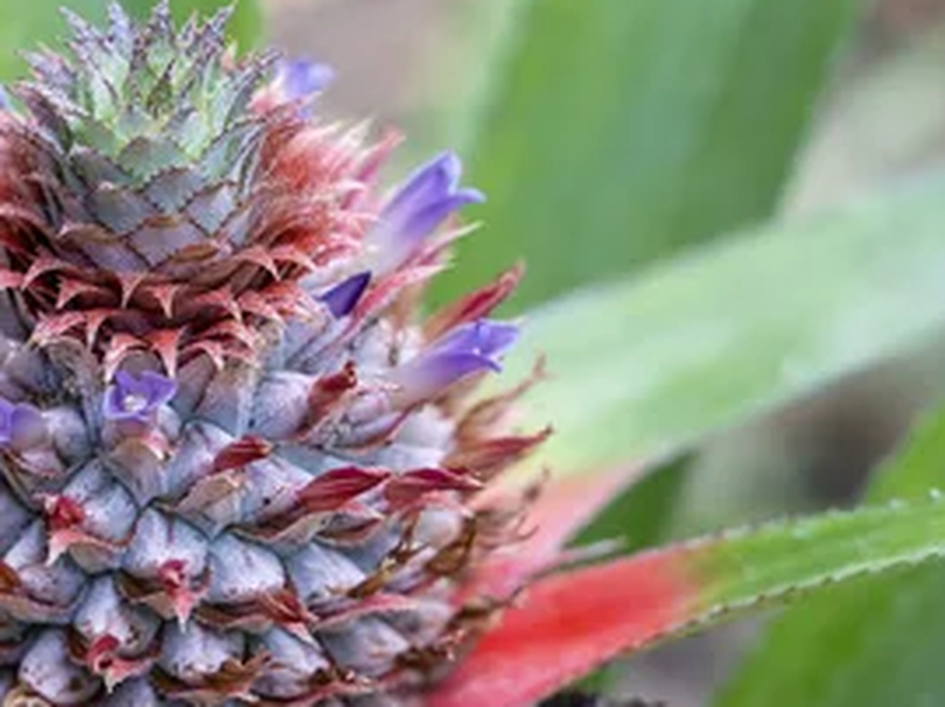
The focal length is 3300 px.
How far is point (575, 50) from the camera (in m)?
0.509
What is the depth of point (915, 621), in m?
0.456
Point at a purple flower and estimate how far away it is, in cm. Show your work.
Location: (453, 362)
Edges: (393, 393), (516, 327)
Span in pixels = √((516 - 393)² + (393 - 327)²) = 140 px
True span ≈ 1.7 cm
Distance from the camera = focal length × true span / span in pixels = 3300 × 1.7 / 140 = 40.1 cm
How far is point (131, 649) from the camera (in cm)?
39.0
